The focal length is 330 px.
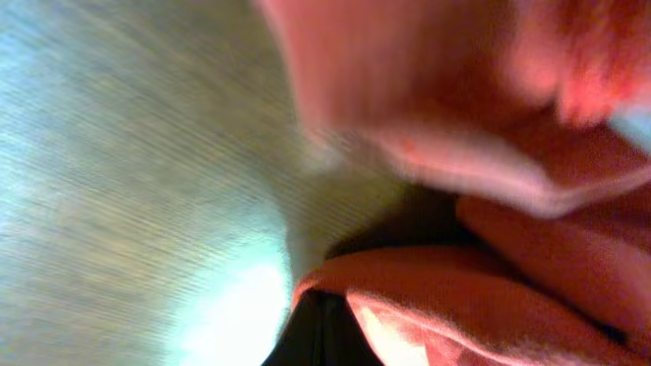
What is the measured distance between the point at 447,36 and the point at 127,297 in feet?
0.38

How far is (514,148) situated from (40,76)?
10.6cm

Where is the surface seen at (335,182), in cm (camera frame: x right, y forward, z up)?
(0.2, 9.0, 0.0)

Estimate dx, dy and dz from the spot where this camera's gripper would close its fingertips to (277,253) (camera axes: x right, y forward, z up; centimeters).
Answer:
(-1.4, 0.7, 1.2)

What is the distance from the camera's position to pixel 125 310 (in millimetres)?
107

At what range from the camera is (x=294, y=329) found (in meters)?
0.07

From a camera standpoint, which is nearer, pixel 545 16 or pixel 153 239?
pixel 545 16

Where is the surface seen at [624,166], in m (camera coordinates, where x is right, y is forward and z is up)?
(0.071, 0.078, 0.004)

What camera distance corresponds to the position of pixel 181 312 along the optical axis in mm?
111

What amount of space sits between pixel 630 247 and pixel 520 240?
0.93 inches

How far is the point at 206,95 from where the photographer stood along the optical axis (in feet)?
0.24

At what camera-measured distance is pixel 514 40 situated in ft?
0.23

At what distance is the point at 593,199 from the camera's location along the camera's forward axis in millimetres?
84

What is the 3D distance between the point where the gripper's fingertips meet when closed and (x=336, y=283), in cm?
0.9

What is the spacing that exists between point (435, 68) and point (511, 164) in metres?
0.03

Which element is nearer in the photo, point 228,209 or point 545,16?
point 545,16

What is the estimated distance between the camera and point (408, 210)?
0.10 meters

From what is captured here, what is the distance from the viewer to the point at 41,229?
85 millimetres

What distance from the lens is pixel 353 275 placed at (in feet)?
0.31

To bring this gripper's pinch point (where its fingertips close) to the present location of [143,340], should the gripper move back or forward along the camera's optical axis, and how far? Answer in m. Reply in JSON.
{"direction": "forward", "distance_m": 0.022}

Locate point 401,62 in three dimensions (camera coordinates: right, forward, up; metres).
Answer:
(0.016, 0.072, 0.026)

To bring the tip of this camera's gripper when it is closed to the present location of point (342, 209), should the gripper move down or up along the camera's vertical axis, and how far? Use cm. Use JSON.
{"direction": "up", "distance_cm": 2.6}

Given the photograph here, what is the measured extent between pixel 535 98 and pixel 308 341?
0.243ft
